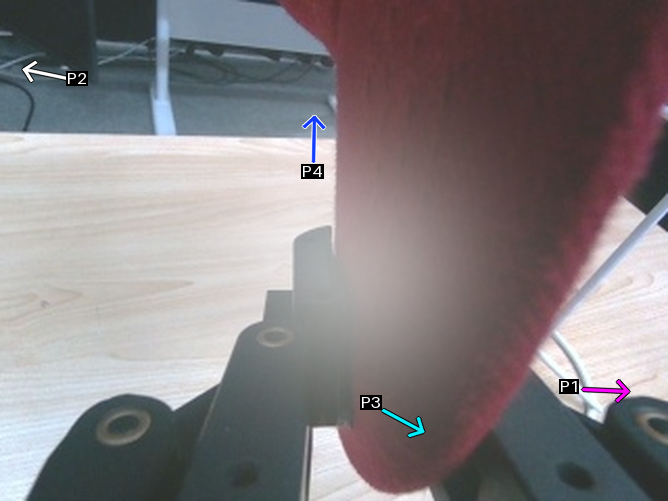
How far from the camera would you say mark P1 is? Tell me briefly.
Around 35.4 cm.

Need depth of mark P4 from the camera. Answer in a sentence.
I'd say 183.2 cm.

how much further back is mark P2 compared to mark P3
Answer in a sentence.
My estimate is 145.0 cm.

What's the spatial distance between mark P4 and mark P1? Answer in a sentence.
The distance is about 164.0 cm.

